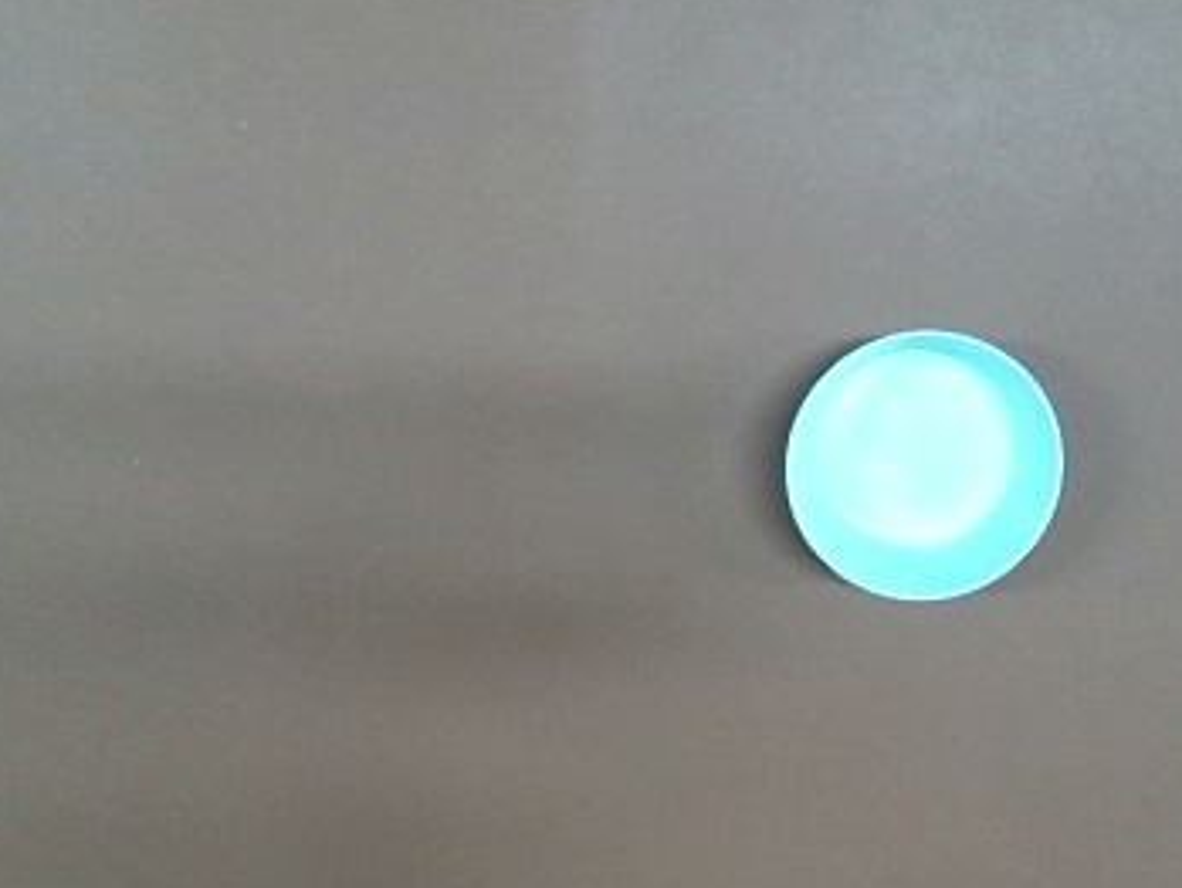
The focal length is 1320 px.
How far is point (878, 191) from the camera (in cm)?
58.8
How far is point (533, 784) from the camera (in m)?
0.672
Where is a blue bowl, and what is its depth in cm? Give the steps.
Position in the image: (926, 449)
Edge pixels: (787, 466), (1061, 466)
Size in pixels = 1061 - 787 = 274 px
Real size ≈ 12.1 cm
Depth = focal length · real size / size in pixels = 1320 · 12.1 / 274 = 58.3 cm
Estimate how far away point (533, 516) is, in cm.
63.7
